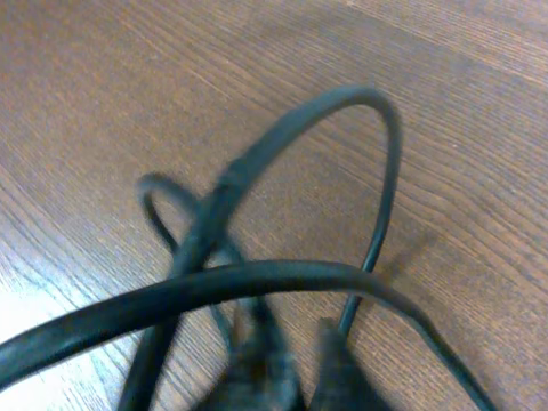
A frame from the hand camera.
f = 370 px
- distance from the surface at column 440, row 230 to the surface at column 468, row 203: 2.1 centimeters
- the surface at column 440, row 230 depth from viewpoint: 18.1 centimeters
- distance from camera to the surface at column 289, row 75: 24.7 centimeters
